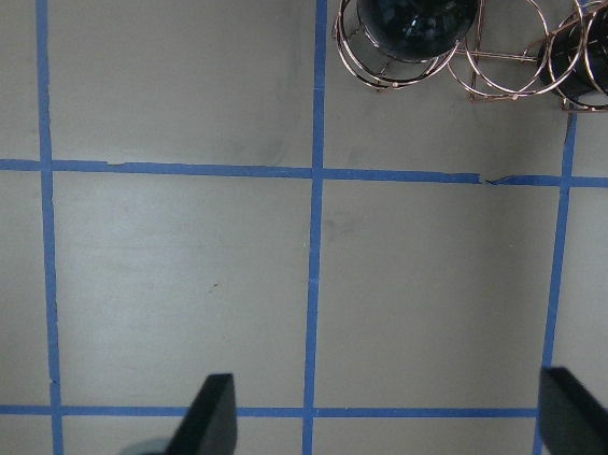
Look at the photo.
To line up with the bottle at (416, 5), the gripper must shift right.
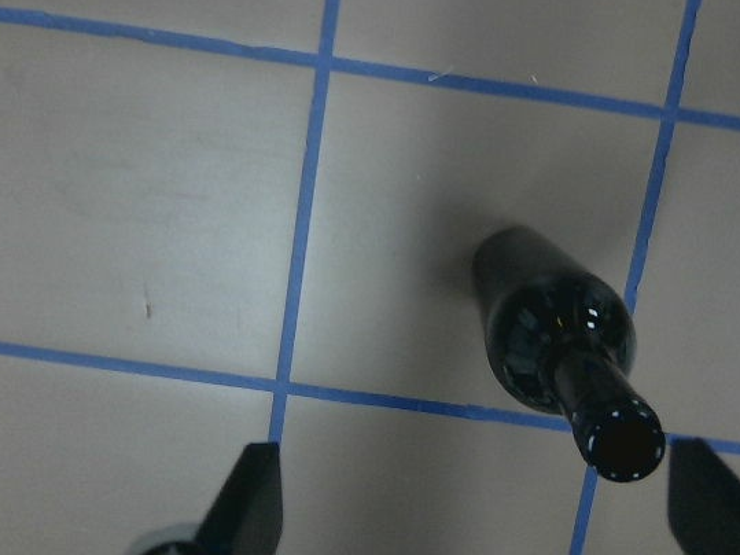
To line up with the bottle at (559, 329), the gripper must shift right.
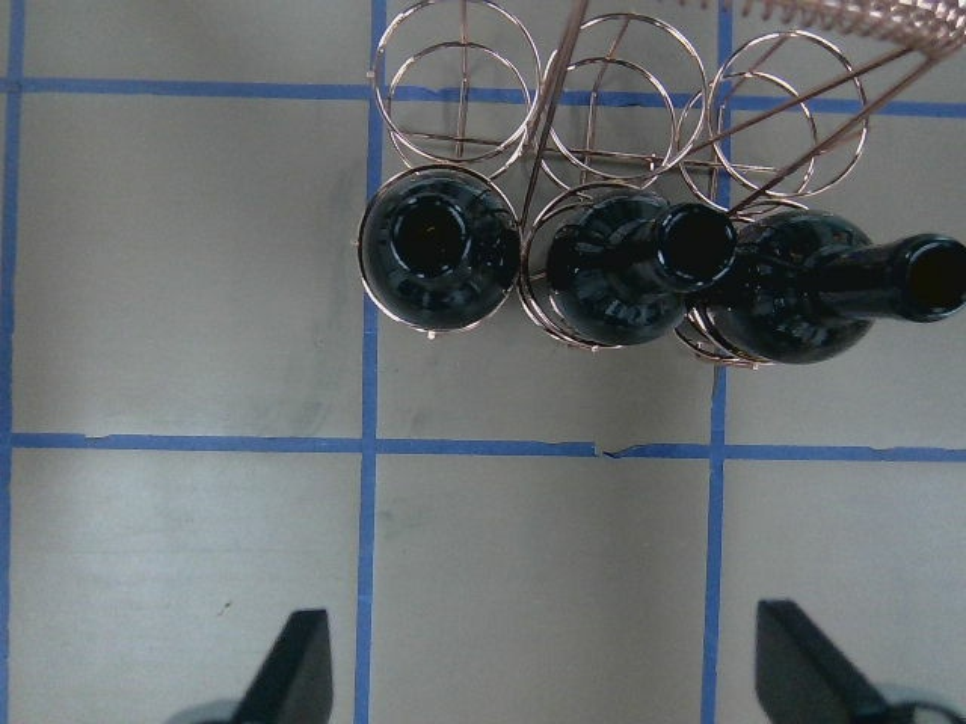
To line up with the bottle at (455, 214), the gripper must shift left.
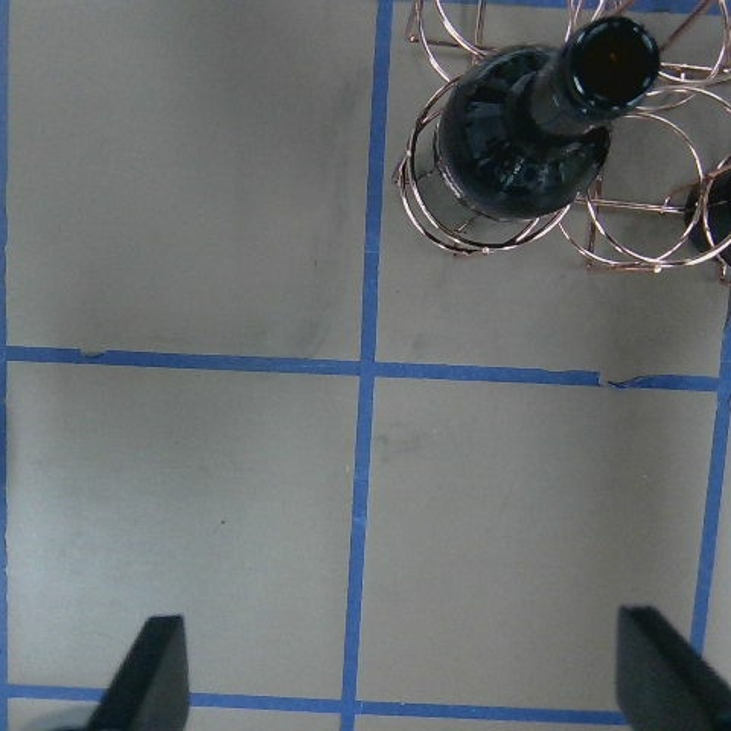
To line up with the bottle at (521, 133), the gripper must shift right.
